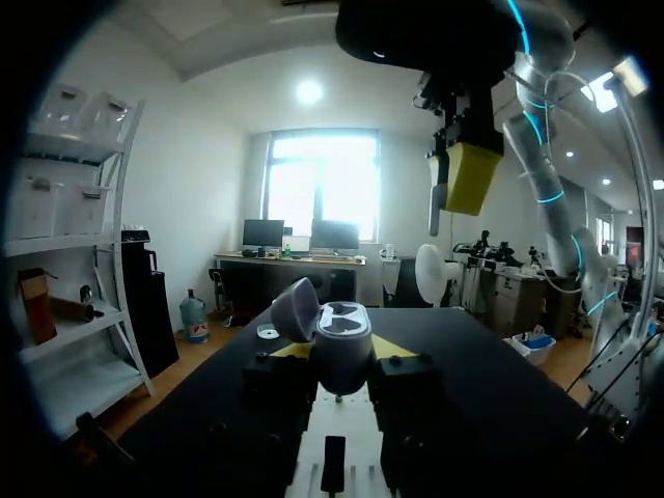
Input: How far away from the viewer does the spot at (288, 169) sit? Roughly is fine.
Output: Maybe 2.92m.
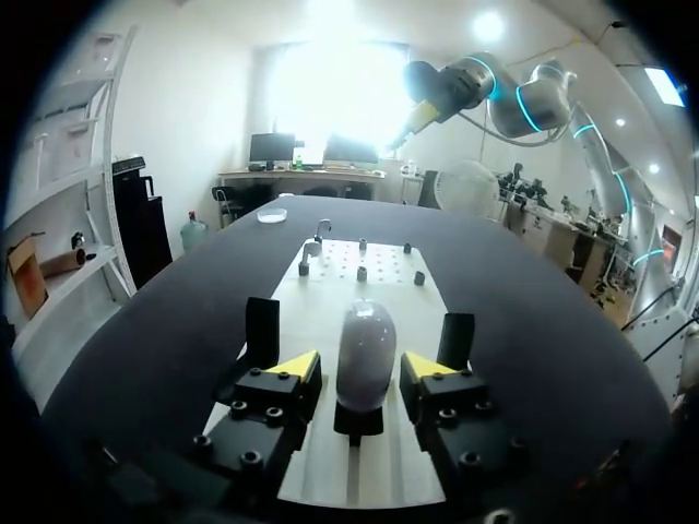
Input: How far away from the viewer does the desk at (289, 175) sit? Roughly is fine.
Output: Maybe 2.00m.
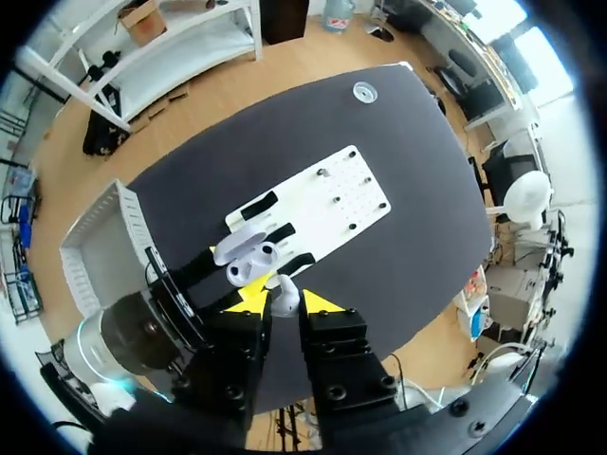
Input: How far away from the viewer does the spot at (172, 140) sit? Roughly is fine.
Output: Maybe 1.09m.
